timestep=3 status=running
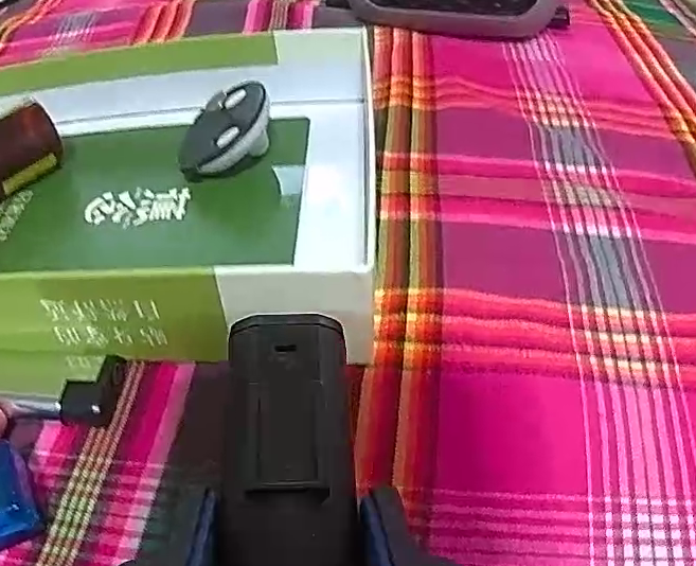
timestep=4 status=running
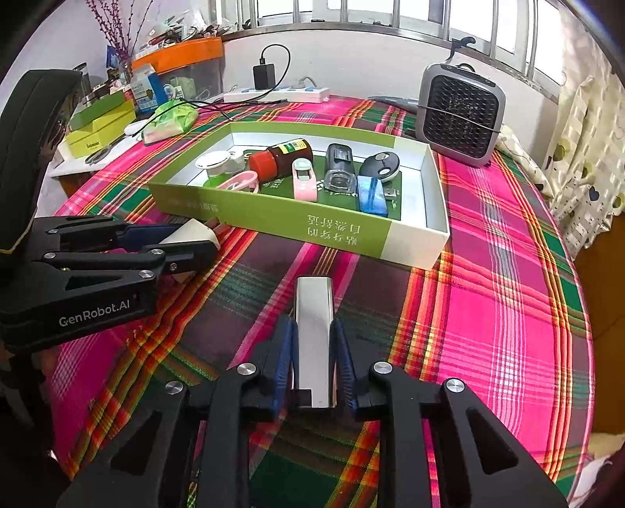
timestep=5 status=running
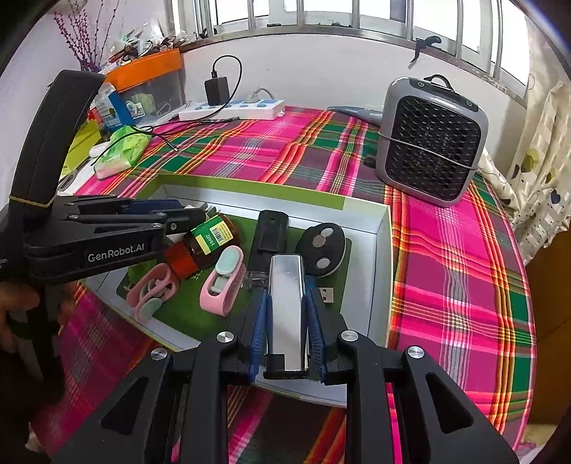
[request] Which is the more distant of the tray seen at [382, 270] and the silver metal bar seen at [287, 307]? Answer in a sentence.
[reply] Checking the tray seen at [382, 270] against the silver metal bar seen at [287, 307], the farther from the camera turns out to be the tray.
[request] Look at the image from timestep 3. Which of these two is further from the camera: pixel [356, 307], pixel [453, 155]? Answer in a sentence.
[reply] Of pixel [356, 307] and pixel [453, 155], the camera is farther from pixel [453, 155].
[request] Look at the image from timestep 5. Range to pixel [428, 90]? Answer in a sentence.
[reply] Relative to the camera, pixel [428, 90] sits at a depth of 5.3in.
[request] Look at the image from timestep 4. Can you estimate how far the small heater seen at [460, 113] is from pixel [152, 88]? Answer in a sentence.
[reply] The distance of pixel [152, 88] from the small heater seen at [460, 113] is about 29.4in.
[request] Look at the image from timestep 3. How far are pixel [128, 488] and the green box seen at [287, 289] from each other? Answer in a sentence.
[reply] The direct distance between pixel [128, 488] and the green box seen at [287, 289] works out to 2.5in.
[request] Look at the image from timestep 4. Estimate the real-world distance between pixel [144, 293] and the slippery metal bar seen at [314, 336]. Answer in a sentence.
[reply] The slippery metal bar seen at [314, 336] lies at a distance from pixel [144, 293] of about 3.1in.
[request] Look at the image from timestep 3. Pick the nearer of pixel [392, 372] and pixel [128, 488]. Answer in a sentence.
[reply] Comparing pixel [392, 372] and pixel [128, 488], the smaller distance from the camera belongs to pixel [128, 488].
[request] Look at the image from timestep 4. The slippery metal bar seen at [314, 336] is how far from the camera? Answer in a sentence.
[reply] The depth of the slippery metal bar seen at [314, 336] is 4.3in.
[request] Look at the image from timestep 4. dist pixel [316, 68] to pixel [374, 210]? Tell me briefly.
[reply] As the crow flies, pixel [316, 68] to pixel [374, 210] is 24.9in.
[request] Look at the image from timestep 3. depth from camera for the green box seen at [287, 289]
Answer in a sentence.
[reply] The green box seen at [287, 289] is at a depth of 6.1in.
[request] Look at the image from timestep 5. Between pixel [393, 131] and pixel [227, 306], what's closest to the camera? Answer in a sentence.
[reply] Checking pixel [393, 131] against pixel [227, 306], the one with less depth is pixel [227, 306].
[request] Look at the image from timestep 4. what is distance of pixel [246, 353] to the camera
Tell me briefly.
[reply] Measured from the camera, pixel [246, 353] is 4.7in away.
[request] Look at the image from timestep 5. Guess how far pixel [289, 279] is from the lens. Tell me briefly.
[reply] Pixel [289, 279] lies at roughly 4.9in from the camera.
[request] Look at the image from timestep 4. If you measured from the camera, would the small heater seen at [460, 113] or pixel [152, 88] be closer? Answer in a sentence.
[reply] Of pixel [152, 88] and the small heater seen at [460, 113], the one nearer the lens is the small heater seen at [460, 113].
